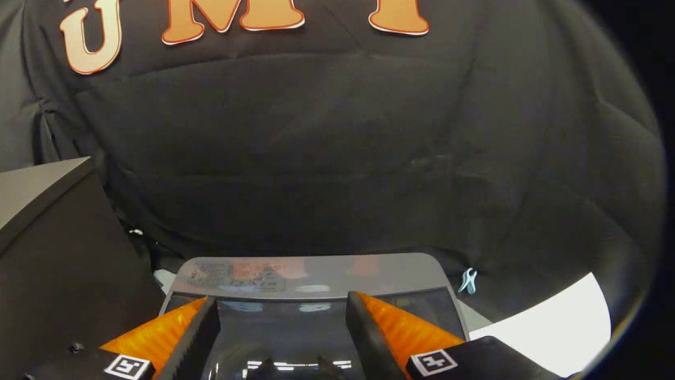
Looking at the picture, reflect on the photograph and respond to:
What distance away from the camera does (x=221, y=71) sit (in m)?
0.567

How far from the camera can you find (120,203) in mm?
922

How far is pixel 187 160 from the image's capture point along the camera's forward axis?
73.1 cm

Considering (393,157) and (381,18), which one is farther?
(393,157)

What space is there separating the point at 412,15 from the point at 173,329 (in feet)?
2.503

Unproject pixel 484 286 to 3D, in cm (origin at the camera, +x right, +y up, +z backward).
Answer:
(82.1, -56.2, -118.0)

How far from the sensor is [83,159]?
165 millimetres

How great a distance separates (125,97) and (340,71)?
2.131 ft

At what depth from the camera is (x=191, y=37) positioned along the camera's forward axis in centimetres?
49.9

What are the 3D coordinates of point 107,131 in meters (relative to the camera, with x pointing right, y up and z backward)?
(-0.788, 0.254, -0.653)

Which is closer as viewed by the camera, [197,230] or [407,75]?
[407,75]

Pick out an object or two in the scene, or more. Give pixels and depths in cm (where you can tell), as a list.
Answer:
- washing machine (316, 275)
- small light-blue clip (468, 280): 117.7 cm

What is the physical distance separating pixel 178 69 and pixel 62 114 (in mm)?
640

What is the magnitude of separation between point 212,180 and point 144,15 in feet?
2.144

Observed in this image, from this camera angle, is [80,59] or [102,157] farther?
[102,157]

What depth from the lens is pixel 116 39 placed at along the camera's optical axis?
0.449 m

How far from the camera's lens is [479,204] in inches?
34.55

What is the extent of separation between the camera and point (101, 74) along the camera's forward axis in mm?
509
